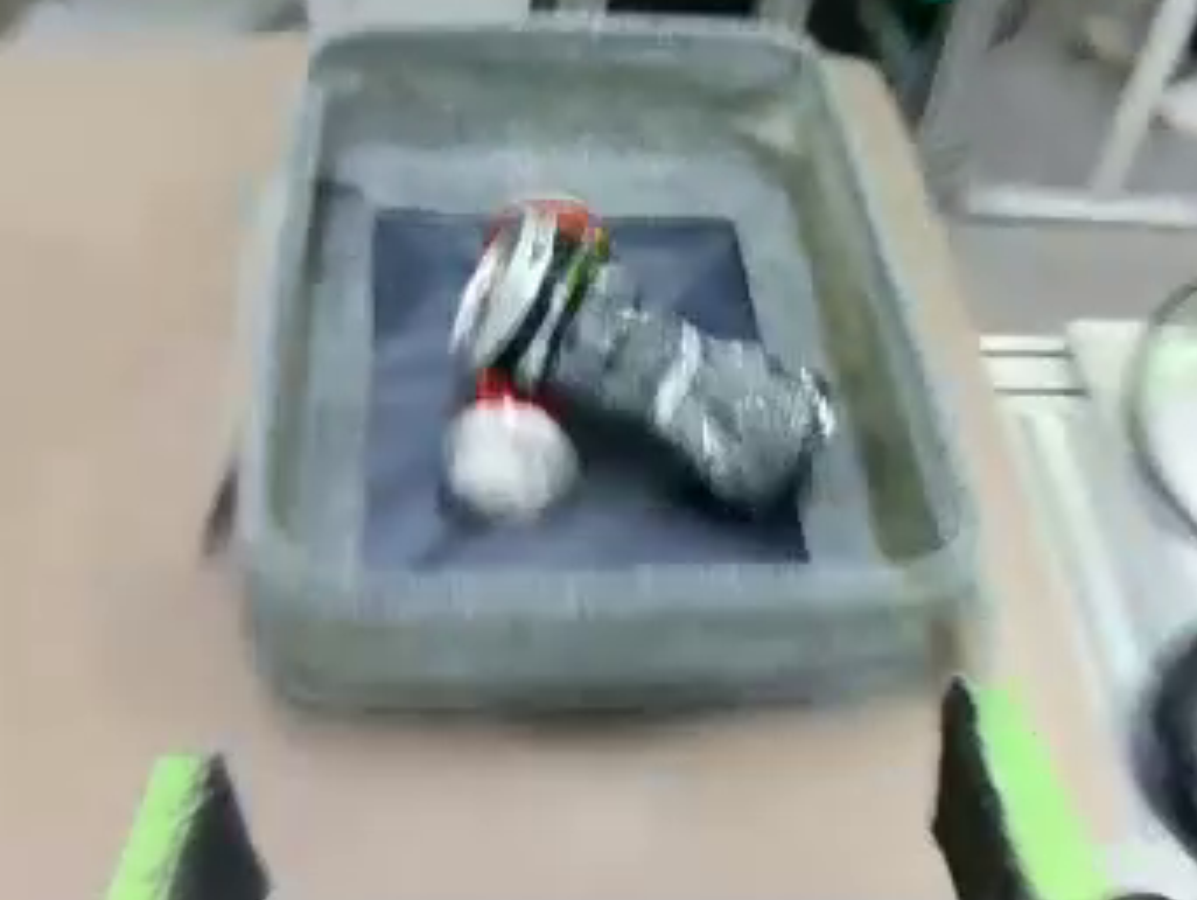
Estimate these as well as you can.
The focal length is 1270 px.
Which is further into the scene, the dark can at 705,393 or the basket at 603,632? dark can
Give me the depth of the red can at 505,464. [inches] Just the number. 16.7
Judging by the image, how wide do you think the red can at 505,464 is? [inches] Just the number. 1.7
What's the as-the-crow-flies distance from the dark can at 705,393 to the red can at 505,464? [inches] Just the number. 2.9
